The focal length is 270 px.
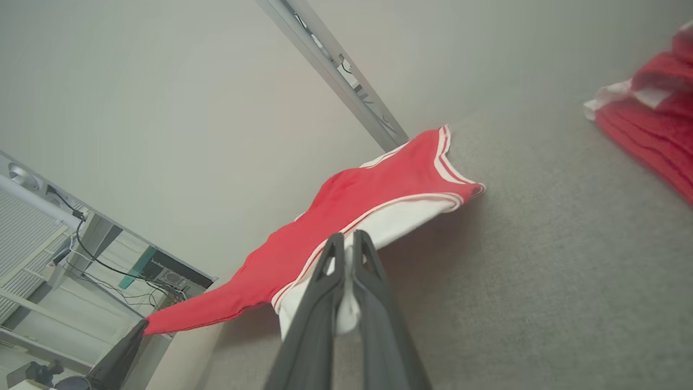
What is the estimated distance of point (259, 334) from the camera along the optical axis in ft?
1.065

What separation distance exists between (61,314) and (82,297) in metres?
0.183

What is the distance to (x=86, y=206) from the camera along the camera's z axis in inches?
38.49

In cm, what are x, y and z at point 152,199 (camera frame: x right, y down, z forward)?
(-67.6, -6.4, 92.6)

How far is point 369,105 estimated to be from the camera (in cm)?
65.6

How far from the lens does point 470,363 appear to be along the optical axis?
15.1cm

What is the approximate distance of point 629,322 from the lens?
11.6 cm

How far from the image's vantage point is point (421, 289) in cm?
20.4

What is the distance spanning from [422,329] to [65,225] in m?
1.634

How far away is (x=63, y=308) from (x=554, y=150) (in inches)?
125.47

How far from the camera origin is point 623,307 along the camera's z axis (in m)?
0.120

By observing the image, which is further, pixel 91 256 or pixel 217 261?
pixel 91 256

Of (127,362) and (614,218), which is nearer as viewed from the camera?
(614,218)

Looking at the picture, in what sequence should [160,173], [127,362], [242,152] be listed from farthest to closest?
[160,173] → [242,152] → [127,362]

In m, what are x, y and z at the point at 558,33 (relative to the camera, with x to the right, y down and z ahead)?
(0.421, -0.365, 0.507)

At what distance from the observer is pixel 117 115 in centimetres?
72.9

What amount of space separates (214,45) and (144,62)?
19.5 cm

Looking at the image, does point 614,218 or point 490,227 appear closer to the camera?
point 614,218

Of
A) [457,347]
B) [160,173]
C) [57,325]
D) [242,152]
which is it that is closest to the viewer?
[457,347]

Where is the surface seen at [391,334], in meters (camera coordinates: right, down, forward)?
(0.010, 0.027, 0.061)

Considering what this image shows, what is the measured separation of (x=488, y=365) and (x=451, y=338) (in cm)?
2.5

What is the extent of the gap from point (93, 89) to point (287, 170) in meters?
0.551

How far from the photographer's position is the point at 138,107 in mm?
708
